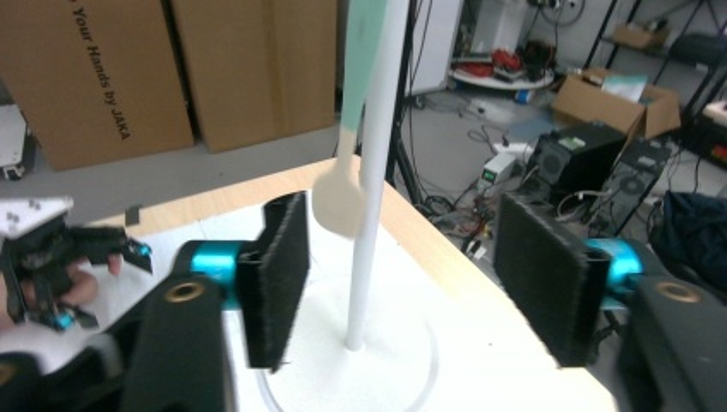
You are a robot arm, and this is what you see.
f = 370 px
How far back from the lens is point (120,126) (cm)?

Point (120,126) sits about 173.7 centimetres away.

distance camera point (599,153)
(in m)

About 1.578 metres.

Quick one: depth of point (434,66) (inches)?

Close to 99.2 inches.

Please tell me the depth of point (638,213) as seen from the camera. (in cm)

That's 183.4 centimetres.

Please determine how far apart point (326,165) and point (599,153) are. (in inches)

Just about 53.6 inches.

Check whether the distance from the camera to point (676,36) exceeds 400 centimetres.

no

